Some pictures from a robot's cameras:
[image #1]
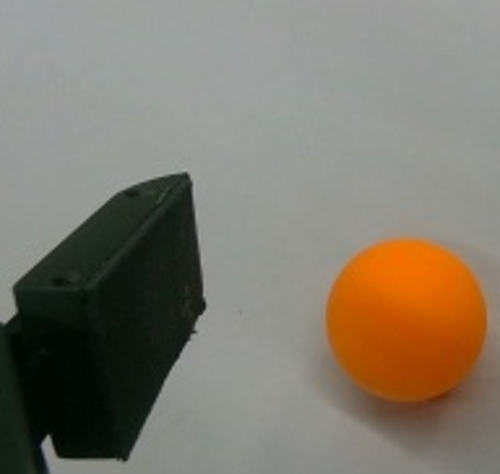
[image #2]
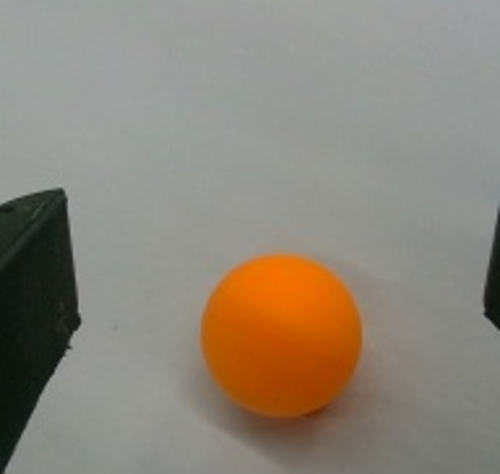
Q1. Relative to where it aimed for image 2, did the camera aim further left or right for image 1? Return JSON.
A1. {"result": "left"}

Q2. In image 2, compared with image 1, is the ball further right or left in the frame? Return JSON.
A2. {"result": "left"}

